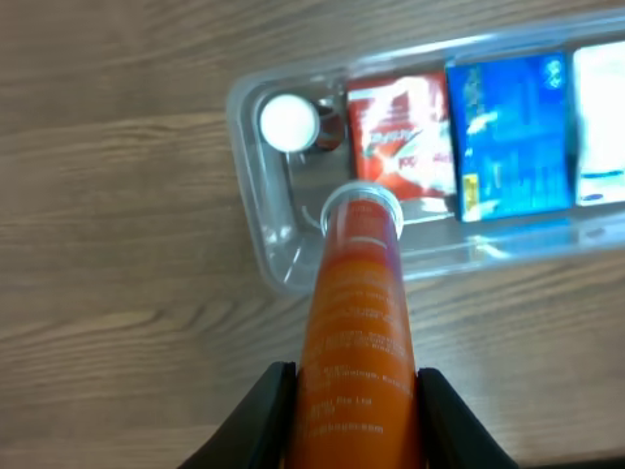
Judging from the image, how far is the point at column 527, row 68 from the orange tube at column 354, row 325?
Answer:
27.1 centimeters.
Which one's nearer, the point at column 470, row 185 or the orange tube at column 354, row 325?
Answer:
The orange tube at column 354, row 325.
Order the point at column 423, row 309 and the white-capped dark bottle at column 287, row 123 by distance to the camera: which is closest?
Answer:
The white-capped dark bottle at column 287, row 123.
